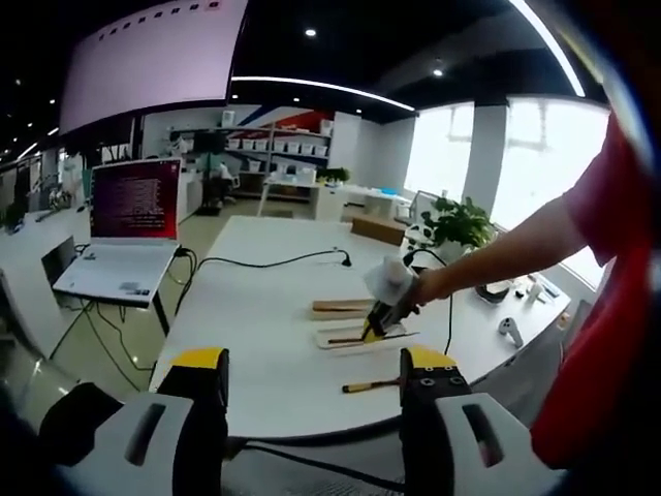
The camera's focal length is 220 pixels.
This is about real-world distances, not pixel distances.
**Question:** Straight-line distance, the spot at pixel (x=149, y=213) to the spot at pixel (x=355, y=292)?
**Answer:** 67.8 cm

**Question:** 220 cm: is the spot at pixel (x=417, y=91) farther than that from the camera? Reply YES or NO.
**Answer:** YES

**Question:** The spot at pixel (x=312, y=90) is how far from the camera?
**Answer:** 457.6 cm

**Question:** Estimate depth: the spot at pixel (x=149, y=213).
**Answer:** 47.4 cm

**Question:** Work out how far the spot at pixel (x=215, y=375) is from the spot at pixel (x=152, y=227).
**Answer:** 61.9 cm

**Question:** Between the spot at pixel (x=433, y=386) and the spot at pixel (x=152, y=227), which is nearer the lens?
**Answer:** the spot at pixel (x=433, y=386)

